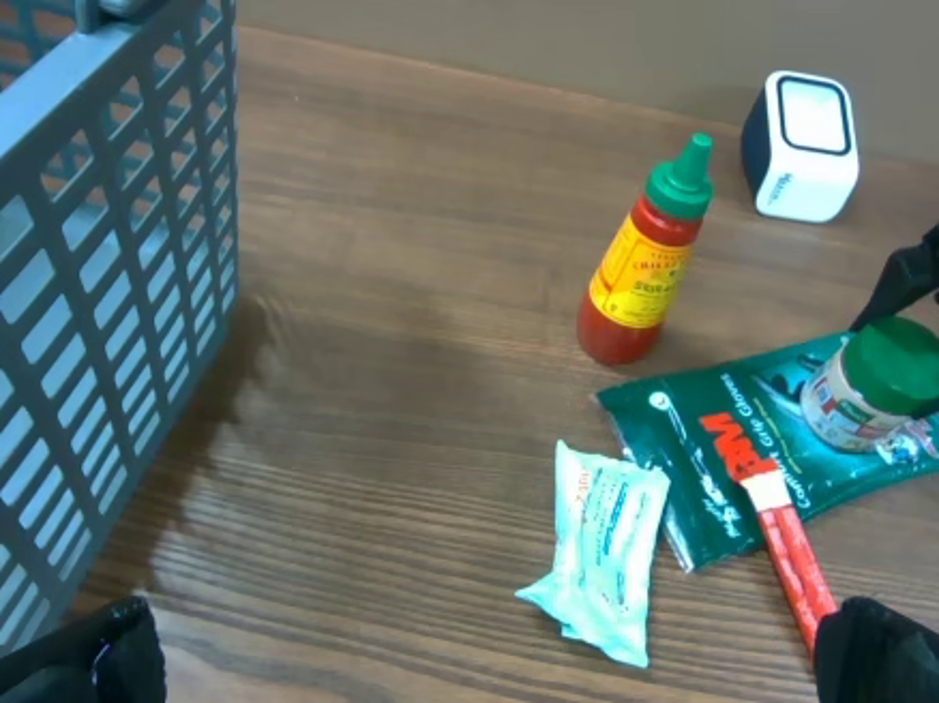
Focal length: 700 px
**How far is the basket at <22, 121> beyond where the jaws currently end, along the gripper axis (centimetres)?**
12.9 centimetres

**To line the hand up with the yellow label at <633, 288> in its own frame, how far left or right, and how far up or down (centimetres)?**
right by 8.9 centimetres, down by 7.4 centimetres

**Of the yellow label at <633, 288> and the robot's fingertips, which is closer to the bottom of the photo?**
the robot's fingertips

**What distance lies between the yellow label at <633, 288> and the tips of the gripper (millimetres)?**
397 millimetres

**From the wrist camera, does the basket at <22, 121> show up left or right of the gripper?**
left

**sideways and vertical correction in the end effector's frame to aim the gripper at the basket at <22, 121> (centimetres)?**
left by 13.0 centimetres, up by 5.5 centimetres

